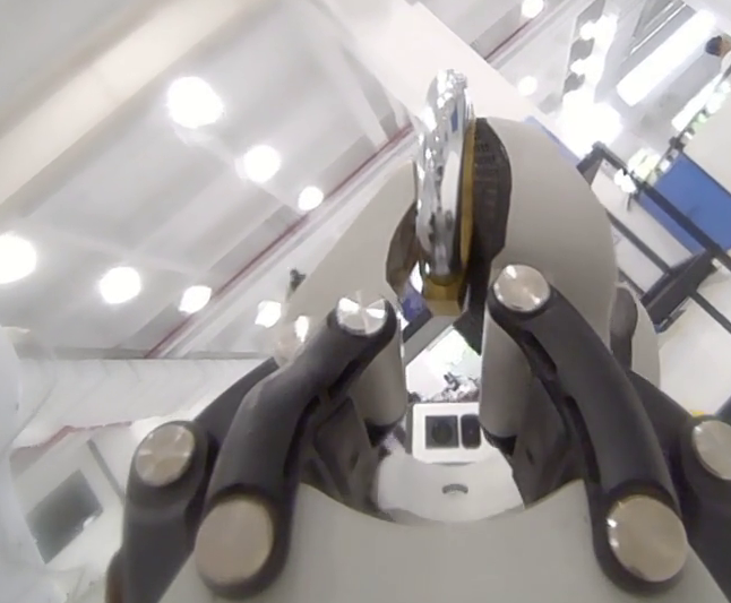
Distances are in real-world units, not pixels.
Can you estimate how far pixel [3, 152] is from pixel [659, 15]? Reply in plain English. distance from pixel [659, 15] to pixel [3, 152] is roughly 5.72 m
is pixel [659, 15] more distant from the lens than pixel [115, 68] Yes.
Find the depth of pixel [346, 179]. Reply in plain English. The distance from the camera to pixel [346, 179] is 5.60 m.
Quick one: depth of pixel [3, 152]? Reply in plain English. The depth at pixel [3, 152] is 3.35 m.
